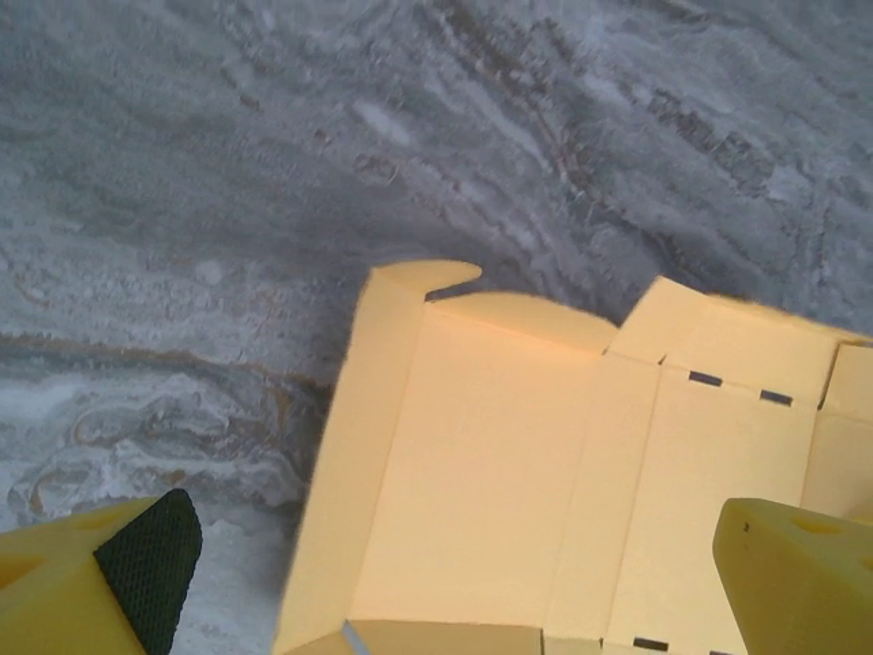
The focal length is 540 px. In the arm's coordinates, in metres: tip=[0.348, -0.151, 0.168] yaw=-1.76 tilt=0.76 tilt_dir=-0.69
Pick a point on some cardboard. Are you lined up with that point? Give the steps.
Cardboard: at (532, 463)
Going straight down, the gripper lands at: (318, 482)
Offset right in the image ≈ 0.108 m
Offset up in the image ≈ 0.004 m
Image right, in the arm's axes = (cos(yaw), sin(yaw)) = (cos(-1.76), sin(-1.76)) = (-0.188, -0.982)
Image up, in the arm's axes = (-sin(yaw), cos(yaw)) = (0.982, -0.188)
Move = offset right × image right + offset up × image up = 0.108 × (-0.188, -0.982) + 0.004 × (0.982, -0.188) = (-0.016, -0.107) m
Goal = tip + move = (0.348, -0.151) + (-0.016, -0.107) = (0.332, -0.258) m
Distance to move = √((-0.016)² + (-0.107)²) = 0.108 m
Lined up (within 0.02 m)? 0.108 ≥ 0.02, so no
